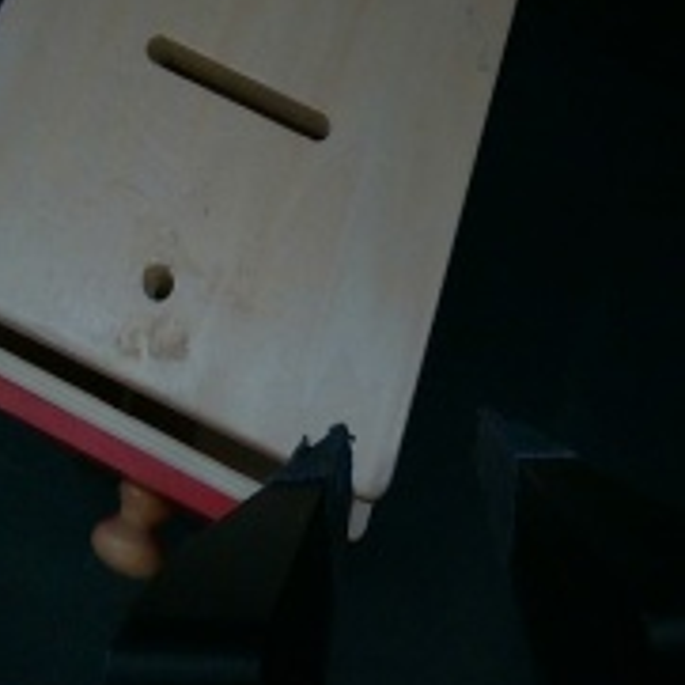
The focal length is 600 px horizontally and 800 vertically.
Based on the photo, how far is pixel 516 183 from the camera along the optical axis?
0.30 m

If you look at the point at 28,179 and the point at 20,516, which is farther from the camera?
the point at 20,516

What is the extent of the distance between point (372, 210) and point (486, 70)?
5.1 cm

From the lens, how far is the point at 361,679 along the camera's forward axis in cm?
24.0

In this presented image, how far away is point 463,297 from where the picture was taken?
0.28 metres

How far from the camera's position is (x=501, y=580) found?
0.25 meters

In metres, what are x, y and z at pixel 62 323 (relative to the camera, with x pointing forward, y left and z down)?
(0.164, 0.074, -0.004)

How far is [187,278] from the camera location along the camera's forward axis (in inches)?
6.61

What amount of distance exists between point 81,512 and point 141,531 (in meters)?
0.07

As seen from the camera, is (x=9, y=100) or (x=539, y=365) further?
(x=539, y=365)

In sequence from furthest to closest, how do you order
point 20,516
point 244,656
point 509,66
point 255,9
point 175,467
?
point 509,66
point 20,516
point 255,9
point 175,467
point 244,656

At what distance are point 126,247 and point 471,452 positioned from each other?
0.16 metres

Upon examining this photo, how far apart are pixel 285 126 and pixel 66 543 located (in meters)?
0.16

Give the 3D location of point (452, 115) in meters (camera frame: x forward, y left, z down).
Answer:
(0.182, -0.033, -0.052)

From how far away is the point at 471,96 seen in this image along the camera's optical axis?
0.602 ft

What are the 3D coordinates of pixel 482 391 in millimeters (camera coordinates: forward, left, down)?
(270, -65, 17)

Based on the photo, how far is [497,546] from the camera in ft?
0.83

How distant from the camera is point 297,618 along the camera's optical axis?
8.8 cm

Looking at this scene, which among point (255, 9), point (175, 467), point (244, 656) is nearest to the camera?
point (244, 656)

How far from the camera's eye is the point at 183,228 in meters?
0.17

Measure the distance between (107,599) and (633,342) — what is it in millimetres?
251

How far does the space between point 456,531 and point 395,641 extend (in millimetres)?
44

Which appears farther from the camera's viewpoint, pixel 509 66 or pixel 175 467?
pixel 509 66
